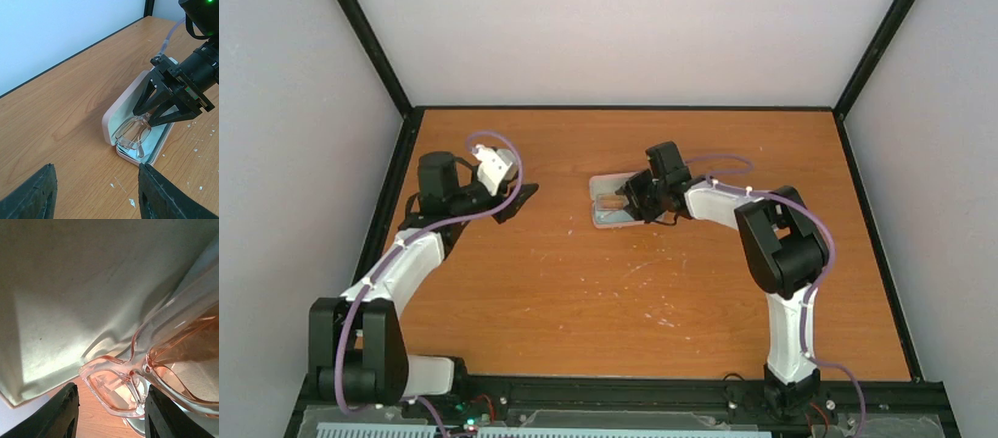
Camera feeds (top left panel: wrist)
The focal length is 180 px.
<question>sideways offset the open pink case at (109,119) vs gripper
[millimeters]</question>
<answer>I'd say 20 millimeters to the right.</answer>
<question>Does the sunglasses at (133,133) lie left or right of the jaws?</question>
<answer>Looks like right.</answer>
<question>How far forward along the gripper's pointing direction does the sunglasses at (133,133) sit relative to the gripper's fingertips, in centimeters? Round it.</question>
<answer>Roughly 22 centimeters ahead of the tips.</answer>
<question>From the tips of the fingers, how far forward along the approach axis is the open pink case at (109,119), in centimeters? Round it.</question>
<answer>The open pink case at (109,119) is 17 centimeters ahead.</answer>
